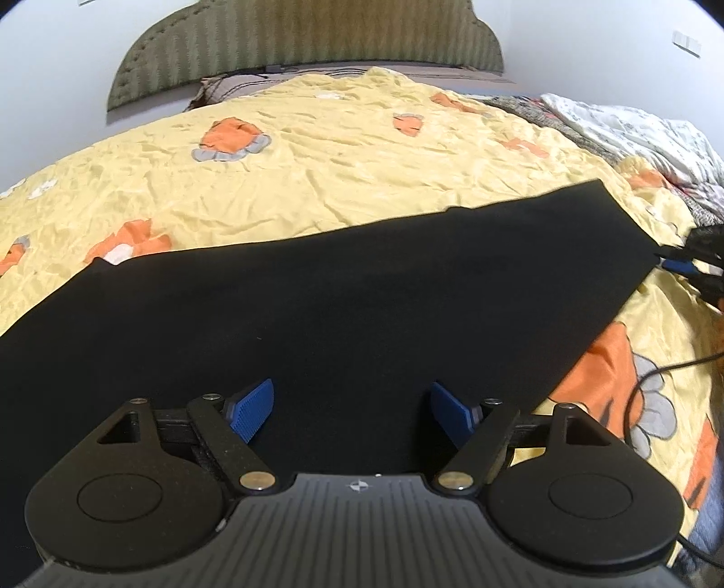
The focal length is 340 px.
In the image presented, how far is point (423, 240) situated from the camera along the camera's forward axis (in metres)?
0.24

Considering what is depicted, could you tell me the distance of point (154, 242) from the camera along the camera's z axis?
23.4cm

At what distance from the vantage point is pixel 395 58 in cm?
130.0

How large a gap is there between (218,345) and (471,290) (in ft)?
0.50

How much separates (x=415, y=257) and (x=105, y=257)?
0.25 metres

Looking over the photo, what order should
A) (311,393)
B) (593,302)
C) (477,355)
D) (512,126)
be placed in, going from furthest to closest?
(512,126), (593,302), (477,355), (311,393)

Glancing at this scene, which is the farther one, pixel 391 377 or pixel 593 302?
pixel 593 302

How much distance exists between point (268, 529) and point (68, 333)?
20.0cm

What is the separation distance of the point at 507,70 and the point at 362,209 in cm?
223.3

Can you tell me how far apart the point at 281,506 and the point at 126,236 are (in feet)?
0.92

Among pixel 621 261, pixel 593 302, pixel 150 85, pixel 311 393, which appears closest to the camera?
pixel 311 393

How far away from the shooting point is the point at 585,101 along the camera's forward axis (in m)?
1.30

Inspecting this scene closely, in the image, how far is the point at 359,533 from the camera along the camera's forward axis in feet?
0.16

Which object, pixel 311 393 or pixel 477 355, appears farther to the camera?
pixel 477 355

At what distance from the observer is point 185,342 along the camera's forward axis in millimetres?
164

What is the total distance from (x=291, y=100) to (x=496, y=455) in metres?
0.65

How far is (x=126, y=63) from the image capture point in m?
0.73

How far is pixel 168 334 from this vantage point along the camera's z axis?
0.17 m

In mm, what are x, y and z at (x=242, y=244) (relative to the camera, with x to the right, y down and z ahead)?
(-80, -43, 224)

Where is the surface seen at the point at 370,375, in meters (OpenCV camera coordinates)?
(0.006, 0.033, 0.158)

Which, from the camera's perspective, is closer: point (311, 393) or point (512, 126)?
point (311, 393)

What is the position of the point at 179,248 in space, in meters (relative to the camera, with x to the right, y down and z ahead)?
(-0.135, -0.043, 0.229)

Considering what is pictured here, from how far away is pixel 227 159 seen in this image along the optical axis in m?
0.34
